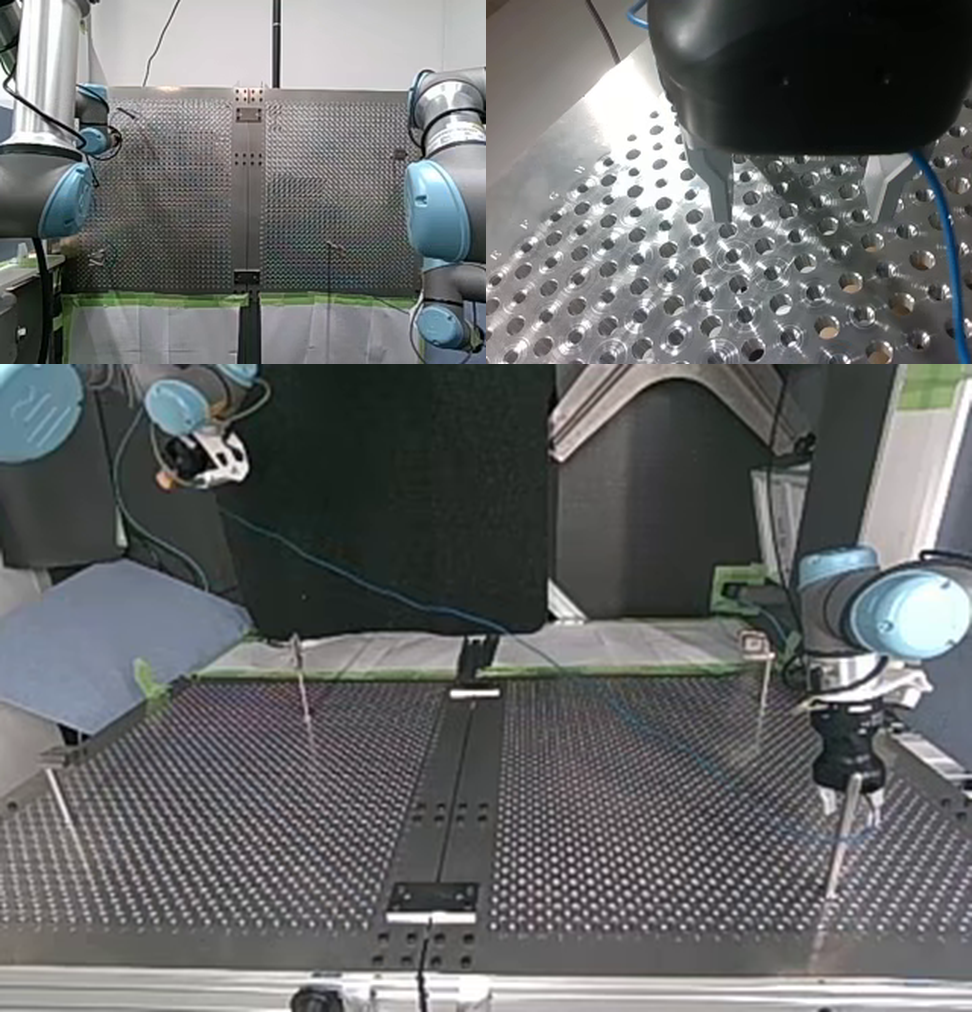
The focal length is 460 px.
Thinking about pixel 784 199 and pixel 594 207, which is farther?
pixel 594 207

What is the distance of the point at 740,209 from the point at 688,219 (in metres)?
0.025

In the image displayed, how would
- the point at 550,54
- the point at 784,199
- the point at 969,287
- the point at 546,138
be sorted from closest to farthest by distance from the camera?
the point at 969,287 < the point at 784,199 < the point at 546,138 < the point at 550,54

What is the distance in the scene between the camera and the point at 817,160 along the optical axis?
218 millimetres

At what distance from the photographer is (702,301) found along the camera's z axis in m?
0.189

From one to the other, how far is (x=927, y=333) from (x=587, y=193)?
0.178 m

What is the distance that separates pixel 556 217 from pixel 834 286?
0.148 m

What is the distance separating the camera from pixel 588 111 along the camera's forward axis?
299mm

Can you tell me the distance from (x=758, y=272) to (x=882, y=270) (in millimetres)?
50

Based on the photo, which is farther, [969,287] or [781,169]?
[781,169]

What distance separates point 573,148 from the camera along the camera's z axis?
0.279 meters

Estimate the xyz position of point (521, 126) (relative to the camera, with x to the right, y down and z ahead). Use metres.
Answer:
(-0.698, -0.186, 1.638)

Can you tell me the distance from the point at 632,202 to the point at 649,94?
0.086 m

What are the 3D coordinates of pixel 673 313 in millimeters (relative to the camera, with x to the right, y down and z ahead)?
(-23, 54, 189)

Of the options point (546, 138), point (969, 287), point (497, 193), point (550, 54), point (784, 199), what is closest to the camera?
point (969, 287)

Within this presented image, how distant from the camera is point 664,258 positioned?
20.8cm

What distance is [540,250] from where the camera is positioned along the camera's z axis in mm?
233

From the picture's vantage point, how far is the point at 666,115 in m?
0.275

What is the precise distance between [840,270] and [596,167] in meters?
0.149

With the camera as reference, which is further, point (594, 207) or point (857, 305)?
point (594, 207)

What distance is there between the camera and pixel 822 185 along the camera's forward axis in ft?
0.684

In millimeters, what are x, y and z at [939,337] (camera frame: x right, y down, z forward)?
(72, 53, 152)

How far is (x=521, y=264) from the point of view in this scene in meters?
0.231
